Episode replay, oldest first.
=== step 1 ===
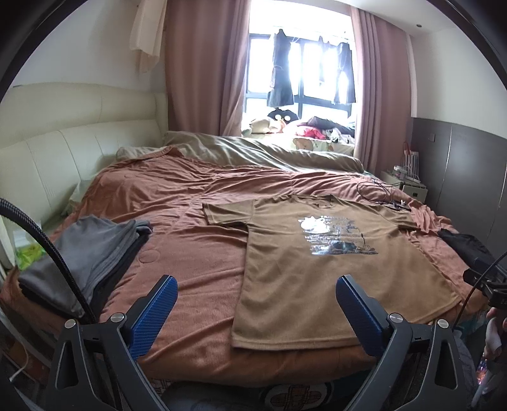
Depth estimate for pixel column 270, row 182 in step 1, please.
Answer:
91.8 cm.
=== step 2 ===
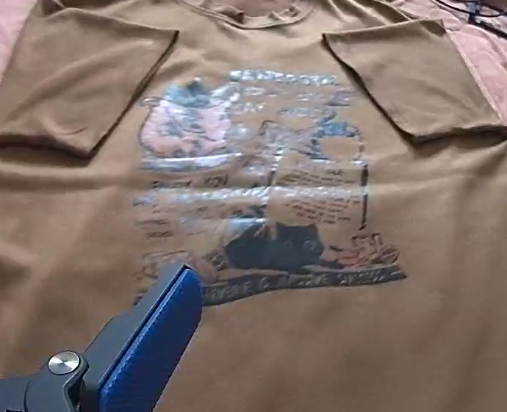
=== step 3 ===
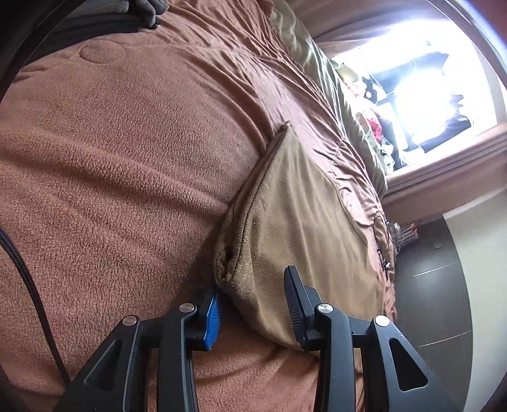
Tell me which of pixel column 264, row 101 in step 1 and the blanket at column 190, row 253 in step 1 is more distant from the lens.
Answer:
Pixel column 264, row 101 in step 1.
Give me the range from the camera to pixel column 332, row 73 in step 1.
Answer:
174.1 cm.
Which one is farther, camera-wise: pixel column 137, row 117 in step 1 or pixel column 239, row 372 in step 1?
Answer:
Pixel column 137, row 117 in step 1.
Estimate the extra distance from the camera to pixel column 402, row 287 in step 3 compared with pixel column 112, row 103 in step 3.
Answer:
126.5 cm.
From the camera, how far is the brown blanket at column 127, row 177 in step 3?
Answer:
9.5 cm.
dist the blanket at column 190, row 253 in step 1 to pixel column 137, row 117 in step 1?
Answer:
128.3 cm.
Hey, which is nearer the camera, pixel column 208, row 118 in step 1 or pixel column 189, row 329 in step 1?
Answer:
Pixel column 189, row 329 in step 1.
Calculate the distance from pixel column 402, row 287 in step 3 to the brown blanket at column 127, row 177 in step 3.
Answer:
205.4 cm.
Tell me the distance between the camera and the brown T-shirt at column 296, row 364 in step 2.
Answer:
28.2 cm.
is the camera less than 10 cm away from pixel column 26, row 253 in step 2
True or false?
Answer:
False.
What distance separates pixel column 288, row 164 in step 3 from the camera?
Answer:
22.7 cm.
